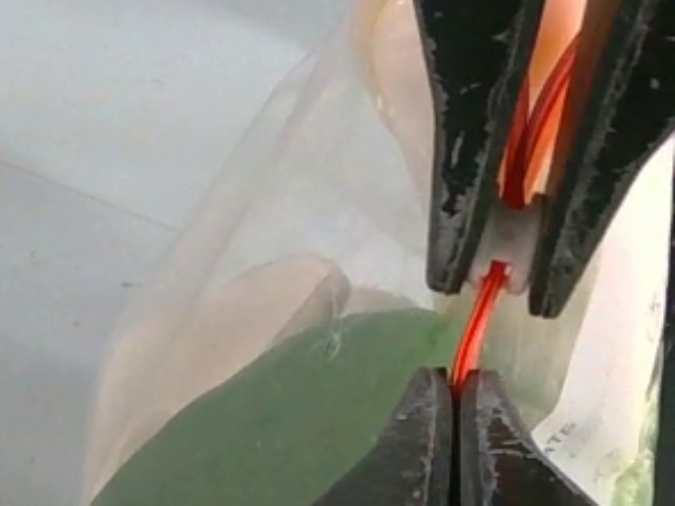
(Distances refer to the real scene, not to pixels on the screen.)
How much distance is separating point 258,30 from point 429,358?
0.355 metres

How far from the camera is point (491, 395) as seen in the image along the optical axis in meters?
0.127

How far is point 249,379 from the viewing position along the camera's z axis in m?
0.177

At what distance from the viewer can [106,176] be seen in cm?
43.5

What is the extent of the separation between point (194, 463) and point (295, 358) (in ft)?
0.089

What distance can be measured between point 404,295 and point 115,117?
314 mm

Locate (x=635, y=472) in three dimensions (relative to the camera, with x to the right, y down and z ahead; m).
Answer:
(0.056, 0.041, 0.178)

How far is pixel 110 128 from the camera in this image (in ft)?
1.471

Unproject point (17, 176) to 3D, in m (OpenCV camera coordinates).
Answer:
(-0.132, -0.032, 0.433)

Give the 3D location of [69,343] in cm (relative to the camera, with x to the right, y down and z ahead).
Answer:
(-10.1, 3.5, 39.5)

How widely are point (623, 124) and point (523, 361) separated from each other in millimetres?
65

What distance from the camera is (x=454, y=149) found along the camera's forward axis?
11.8cm

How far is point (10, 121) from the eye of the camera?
447 millimetres

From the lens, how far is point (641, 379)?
0.177 m

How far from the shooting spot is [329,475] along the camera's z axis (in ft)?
0.532

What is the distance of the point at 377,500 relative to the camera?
9.3 cm
